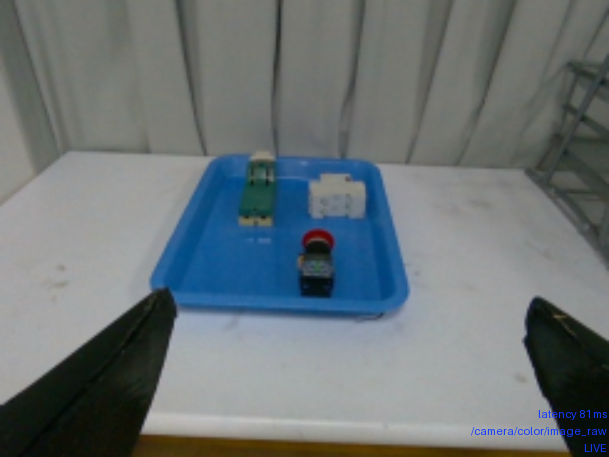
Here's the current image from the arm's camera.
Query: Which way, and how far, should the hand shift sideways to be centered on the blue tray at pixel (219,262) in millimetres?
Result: left by 108 mm
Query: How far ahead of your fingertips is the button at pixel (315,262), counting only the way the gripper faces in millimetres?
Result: 293 mm
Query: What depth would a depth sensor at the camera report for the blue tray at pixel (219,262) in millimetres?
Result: 511 mm
